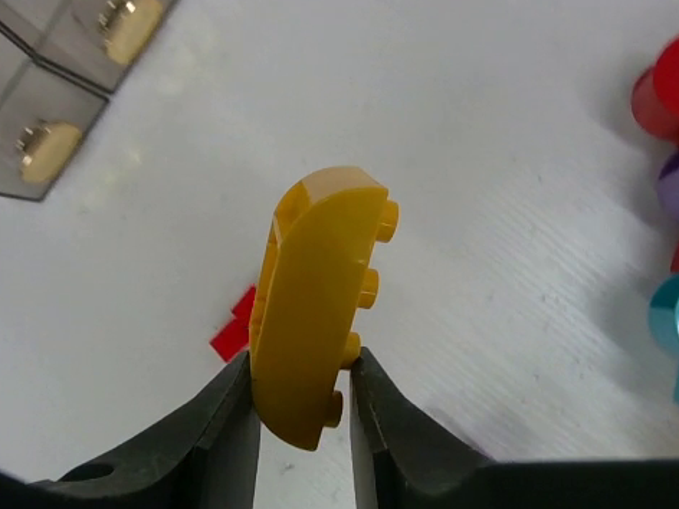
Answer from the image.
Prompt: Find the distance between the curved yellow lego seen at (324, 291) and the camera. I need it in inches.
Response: 4.6 in

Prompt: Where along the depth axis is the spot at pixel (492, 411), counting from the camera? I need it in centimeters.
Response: 28.6 cm

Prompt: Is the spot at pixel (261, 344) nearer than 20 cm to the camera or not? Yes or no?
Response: Yes

